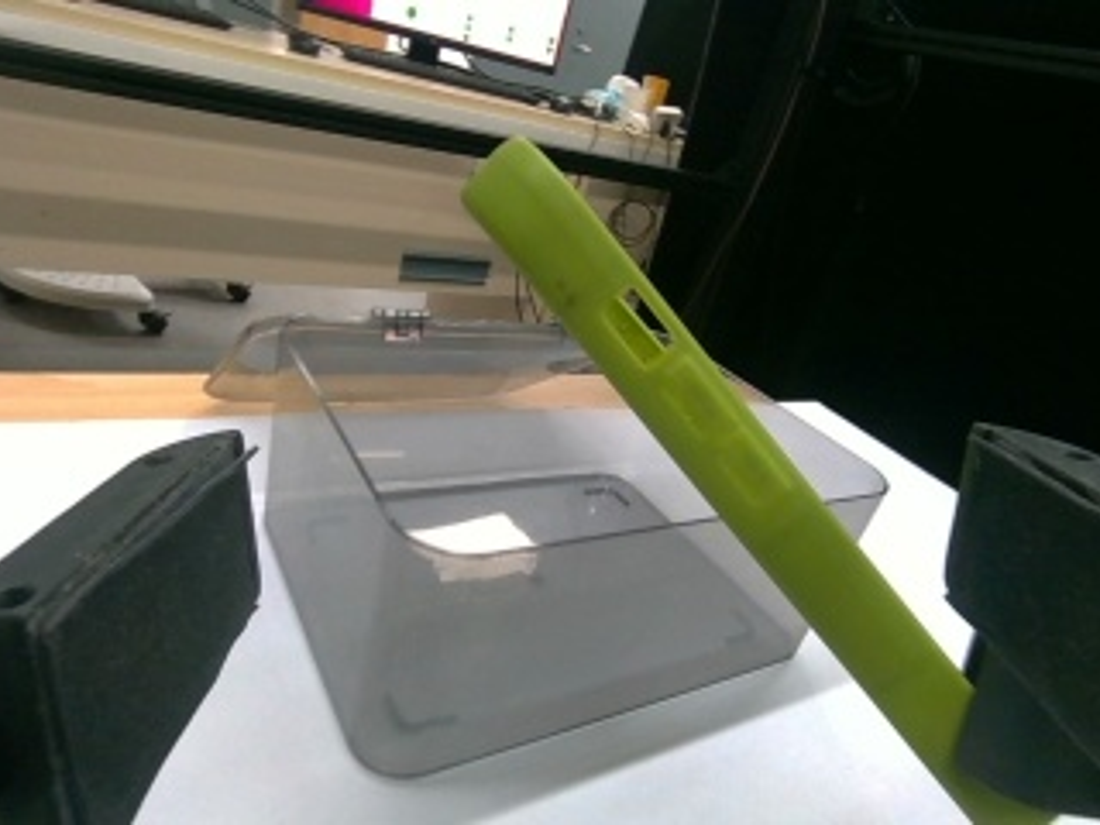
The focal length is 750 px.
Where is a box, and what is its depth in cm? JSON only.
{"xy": [531, 592], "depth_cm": 22.5}
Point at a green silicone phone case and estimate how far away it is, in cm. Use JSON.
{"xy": [534, 214], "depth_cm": 11.1}
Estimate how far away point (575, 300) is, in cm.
11.2
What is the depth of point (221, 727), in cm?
24.9
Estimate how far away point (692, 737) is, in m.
0.296
